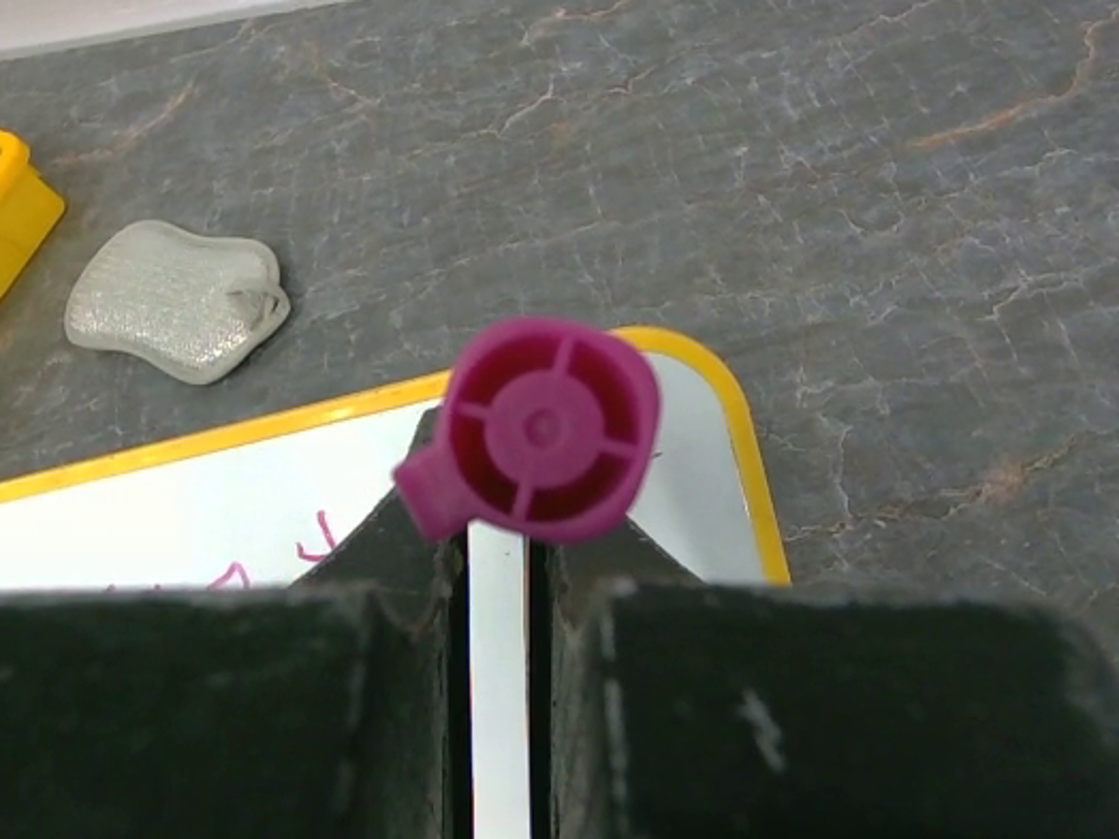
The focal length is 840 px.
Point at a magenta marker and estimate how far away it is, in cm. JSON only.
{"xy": [547, 423], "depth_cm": 7.1}
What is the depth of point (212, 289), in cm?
48.3
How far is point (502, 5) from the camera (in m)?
0.54
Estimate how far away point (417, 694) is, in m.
0.05
